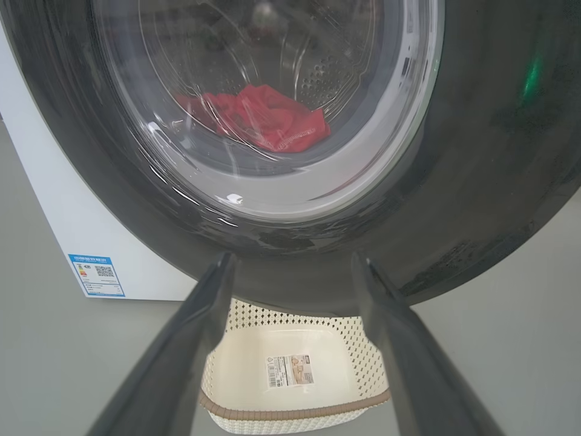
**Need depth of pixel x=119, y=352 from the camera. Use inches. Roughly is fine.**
The estimated depth of pixel x=119, y=352 from the camera is 20 in.

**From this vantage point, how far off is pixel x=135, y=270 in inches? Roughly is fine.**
From the viewpoint of this photo, pixel x=135, y=270 is 20 in away.

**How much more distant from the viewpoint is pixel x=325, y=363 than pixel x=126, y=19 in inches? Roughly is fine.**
From the viewpoint, pixel x=325, y=363 is farther than pixel x=126, y=19 by approximately 8 in.

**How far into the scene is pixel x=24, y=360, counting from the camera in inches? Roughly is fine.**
From the look of it, pixel x=24, y=360 is 18 in from the camera.

